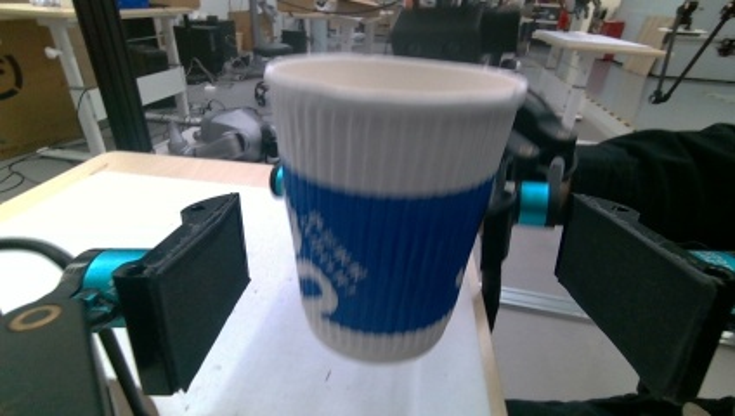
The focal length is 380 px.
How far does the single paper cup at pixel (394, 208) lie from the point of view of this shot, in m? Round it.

Maybe 0.09 metres.

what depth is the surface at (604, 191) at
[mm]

Maybe 281 millimetres.

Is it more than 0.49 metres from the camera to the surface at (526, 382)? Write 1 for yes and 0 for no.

1

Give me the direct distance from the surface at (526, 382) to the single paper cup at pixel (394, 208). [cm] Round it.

I'd say 114 centimetres.

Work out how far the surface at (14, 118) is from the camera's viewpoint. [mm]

1909 millimetres or so.

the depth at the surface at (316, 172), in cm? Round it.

That's 9 centimetres.

